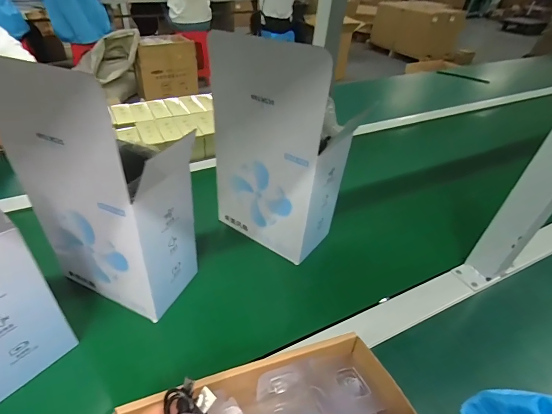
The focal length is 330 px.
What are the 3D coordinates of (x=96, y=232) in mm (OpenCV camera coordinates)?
(-190, 26, 328)

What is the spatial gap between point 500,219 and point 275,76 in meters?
0.344

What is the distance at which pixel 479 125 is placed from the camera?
2.019 feet

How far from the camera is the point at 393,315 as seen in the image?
0.573 metres

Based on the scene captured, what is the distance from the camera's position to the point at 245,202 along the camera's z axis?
491 millimetres

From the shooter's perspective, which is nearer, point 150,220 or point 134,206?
point 134,206

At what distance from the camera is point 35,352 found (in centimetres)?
31.5

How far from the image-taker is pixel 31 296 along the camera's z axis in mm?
287

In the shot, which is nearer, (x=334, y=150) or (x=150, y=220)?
(x=150, y=220)

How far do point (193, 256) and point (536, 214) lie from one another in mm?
422

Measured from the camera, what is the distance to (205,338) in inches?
27.75

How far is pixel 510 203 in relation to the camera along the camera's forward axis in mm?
438

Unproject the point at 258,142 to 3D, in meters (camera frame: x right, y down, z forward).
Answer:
(-0.024, -0.083, 0.417)

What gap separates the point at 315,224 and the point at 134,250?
253 millimetres

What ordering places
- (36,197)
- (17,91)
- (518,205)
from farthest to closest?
(518,205)
(36,197)
(17,91)

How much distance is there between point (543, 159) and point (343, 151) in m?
0.209

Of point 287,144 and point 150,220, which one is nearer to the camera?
point 150,220

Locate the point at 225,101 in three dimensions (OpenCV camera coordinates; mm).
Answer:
(-66, -134, 410)

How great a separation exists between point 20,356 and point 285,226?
337mm

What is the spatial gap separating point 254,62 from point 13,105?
0.773 feet

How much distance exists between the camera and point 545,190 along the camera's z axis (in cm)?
40.1

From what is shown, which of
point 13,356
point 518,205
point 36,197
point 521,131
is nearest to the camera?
point 13,356

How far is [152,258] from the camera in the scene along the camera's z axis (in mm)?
345
